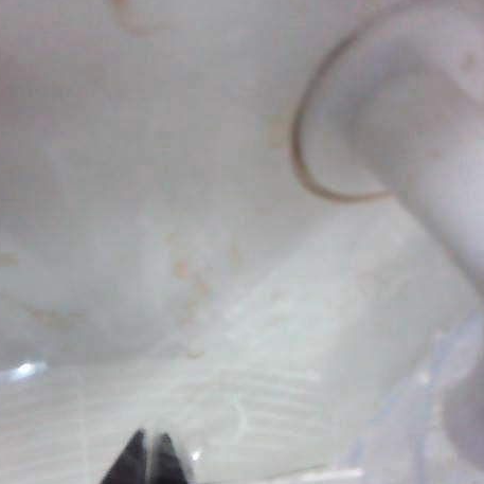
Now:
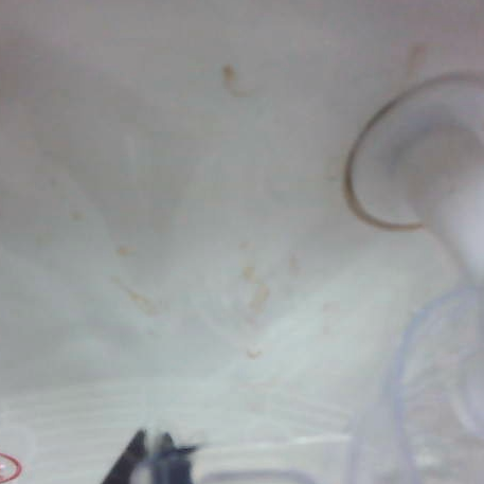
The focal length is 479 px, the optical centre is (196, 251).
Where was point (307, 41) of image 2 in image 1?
out of view
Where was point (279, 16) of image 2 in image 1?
out of view
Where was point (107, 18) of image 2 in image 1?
out of view
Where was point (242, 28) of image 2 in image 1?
out of view
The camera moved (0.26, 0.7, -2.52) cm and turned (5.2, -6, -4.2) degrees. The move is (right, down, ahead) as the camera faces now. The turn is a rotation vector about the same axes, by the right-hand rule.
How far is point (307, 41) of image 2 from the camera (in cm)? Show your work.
In image 1: out of view, so can't triangulate
Depth by eye ≈ 7.8 cm
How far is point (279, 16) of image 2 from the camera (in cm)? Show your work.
In image 1: out of view, so can't triangulate
Depth by eye ≈ 7.5 cm
